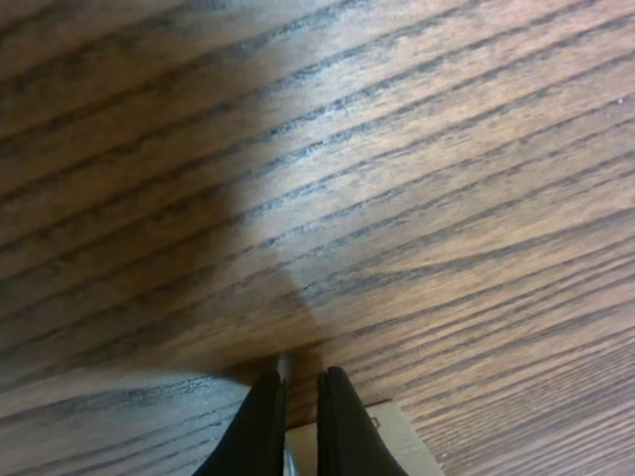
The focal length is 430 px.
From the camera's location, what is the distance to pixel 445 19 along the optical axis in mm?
80

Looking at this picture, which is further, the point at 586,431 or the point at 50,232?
the point at 586,431

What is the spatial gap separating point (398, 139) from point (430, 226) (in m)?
0.022

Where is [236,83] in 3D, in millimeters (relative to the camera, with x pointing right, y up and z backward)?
(-14, 26, -73)

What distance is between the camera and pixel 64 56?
63 mm

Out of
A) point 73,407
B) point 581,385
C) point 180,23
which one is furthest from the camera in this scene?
point 581,385

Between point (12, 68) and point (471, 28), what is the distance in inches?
3.10

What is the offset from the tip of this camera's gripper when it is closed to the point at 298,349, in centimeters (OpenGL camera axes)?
(0.2, 0.8, -0.4)

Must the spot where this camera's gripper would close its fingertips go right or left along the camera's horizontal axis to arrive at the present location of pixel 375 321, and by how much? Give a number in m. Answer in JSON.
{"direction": "right", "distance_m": 0.020}

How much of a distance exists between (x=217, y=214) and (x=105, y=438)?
0.058 metres

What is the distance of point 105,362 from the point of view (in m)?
0.085

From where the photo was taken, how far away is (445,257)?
0.101 metres

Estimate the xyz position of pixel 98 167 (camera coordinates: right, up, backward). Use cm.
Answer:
(-3.7, 1.2, -7.1)

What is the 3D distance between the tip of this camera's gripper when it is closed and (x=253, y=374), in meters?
0.009

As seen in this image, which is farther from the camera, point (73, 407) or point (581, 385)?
point (581, 385)

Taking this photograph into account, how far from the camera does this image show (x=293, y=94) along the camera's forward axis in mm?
76

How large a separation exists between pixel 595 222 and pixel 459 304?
41 mm

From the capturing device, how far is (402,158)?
88 mm

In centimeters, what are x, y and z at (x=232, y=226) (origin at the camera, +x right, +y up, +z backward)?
(-1.7, 0.2, -8.2)

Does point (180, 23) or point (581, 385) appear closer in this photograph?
point (180, 23)

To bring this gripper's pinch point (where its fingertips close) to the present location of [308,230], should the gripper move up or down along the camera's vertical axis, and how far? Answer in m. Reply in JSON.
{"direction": "up", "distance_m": 0.035}

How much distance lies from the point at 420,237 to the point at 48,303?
3.01 inches

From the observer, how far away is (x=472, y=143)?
0.301ft

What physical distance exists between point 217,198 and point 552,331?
0.332ft

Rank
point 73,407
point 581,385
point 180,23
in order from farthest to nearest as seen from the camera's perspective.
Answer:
point 581,385, point 73,407, point 180,23

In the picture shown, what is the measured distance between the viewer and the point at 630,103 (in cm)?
10.1

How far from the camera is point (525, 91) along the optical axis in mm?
91
